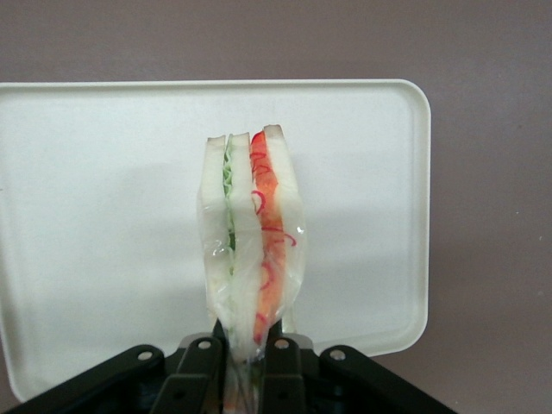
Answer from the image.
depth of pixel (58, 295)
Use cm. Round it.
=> Roughly 28 cm.
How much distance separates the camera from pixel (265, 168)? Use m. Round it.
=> Roughly 0.18 m.
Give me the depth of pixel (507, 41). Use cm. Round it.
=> Roughly 33 cm.
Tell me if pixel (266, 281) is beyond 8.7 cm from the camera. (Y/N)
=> Y.
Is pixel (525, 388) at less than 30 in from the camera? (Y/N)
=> Y.
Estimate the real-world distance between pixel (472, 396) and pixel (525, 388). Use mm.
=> Roughly 70 mm.
